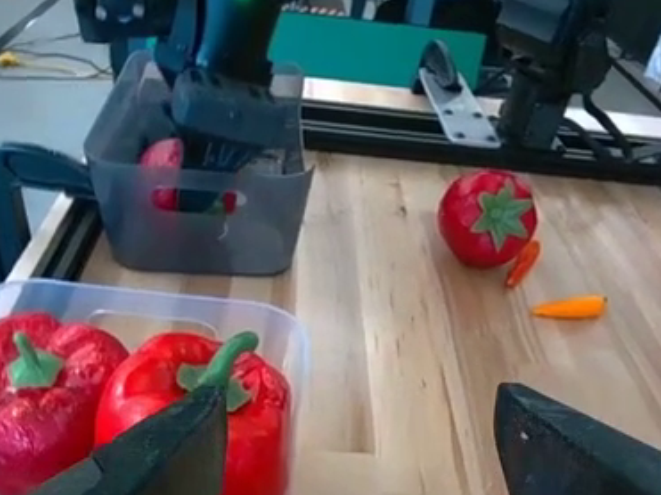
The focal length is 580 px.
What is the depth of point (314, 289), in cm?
39.1
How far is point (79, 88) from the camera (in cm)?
270.1
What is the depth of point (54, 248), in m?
0.36
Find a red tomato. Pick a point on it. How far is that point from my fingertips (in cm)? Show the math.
Where the fingertips would meet: at (369, 413), depth: about 11.0 cm
Red tomato: at (487, 212), depth: about 38.8 cm
Ahead = object depth - fingertip depth = 38.8 - 11.0 = 27.8 cm
Right of the fingertips: about 10.6 cm
Down from the fingertips: about -8.6 cm
Total distance = sqrt(ahead^2 + right^2 + down^2) = sqrt(27.8^2 + 10.6^2 + (-8.6)^2) = 31.0 cm
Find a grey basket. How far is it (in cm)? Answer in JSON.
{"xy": [163, 239], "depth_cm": 36.1}
